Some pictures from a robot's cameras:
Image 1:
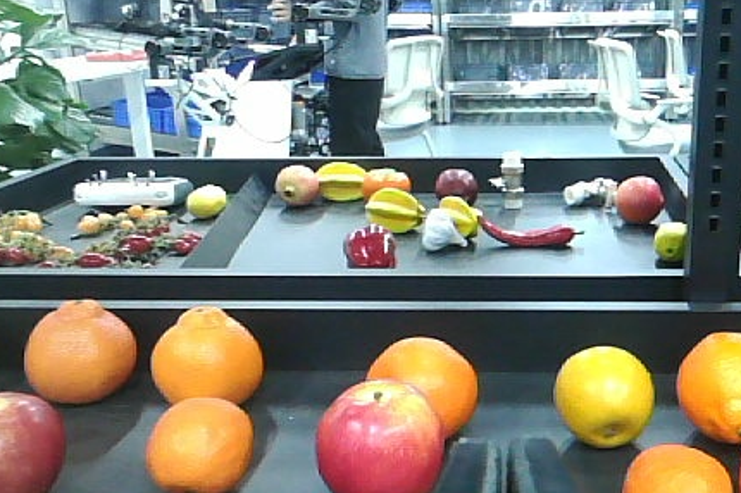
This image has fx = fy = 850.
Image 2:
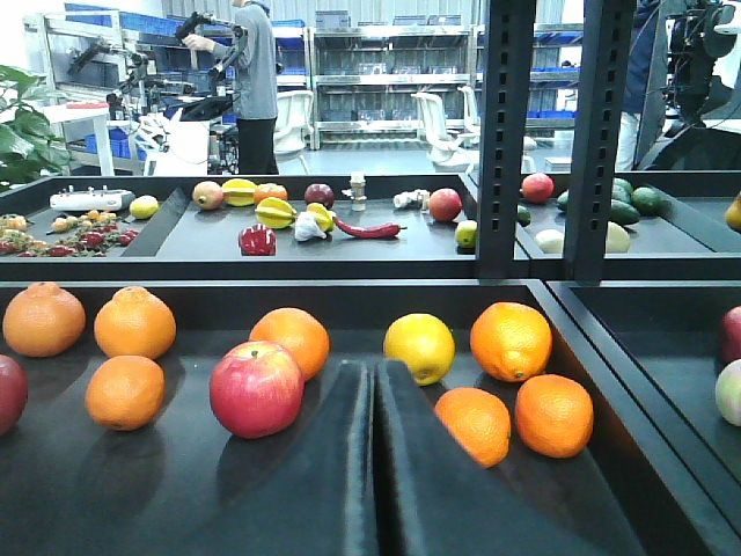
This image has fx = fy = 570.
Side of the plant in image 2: left.
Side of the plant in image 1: left.
